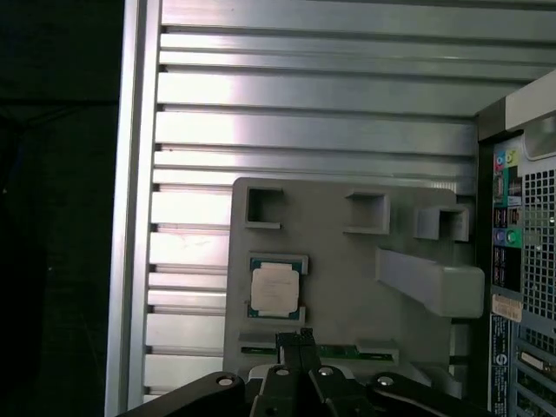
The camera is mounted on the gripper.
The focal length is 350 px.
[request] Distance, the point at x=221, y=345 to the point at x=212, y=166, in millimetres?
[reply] Around 176 millimetres.
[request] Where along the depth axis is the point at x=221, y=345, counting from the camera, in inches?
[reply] Around 13 inches.
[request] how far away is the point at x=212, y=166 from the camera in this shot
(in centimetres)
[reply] Around 34 centimetres.
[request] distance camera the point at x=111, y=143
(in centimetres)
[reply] Around 118 centimetres.
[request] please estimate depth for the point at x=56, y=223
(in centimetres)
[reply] Around 118 centimetres.
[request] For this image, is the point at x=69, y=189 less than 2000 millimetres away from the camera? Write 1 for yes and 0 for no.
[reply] 1
